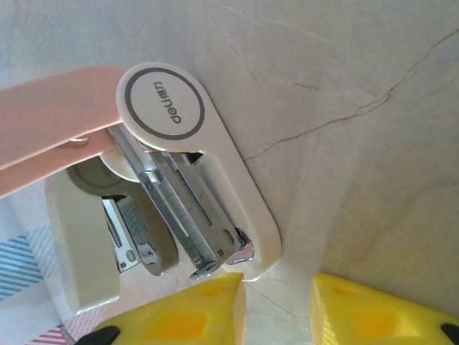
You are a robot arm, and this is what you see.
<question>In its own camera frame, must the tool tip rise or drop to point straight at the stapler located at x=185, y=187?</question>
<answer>up</answer>
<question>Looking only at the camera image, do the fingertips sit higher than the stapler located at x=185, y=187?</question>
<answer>no</answer>
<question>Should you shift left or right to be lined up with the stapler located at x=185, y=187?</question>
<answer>left</answer>
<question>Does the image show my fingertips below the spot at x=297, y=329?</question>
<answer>no</answer>
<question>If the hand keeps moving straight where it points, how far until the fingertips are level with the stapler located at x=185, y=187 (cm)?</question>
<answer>1.0</answer>
